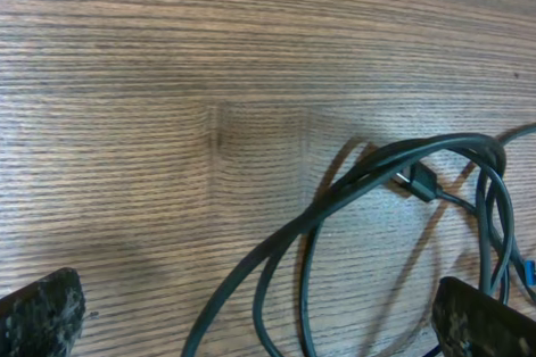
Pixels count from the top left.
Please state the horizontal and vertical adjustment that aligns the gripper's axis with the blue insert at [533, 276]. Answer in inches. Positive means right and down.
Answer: 5.6, 2.6
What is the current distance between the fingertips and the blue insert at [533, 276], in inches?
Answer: 6.9
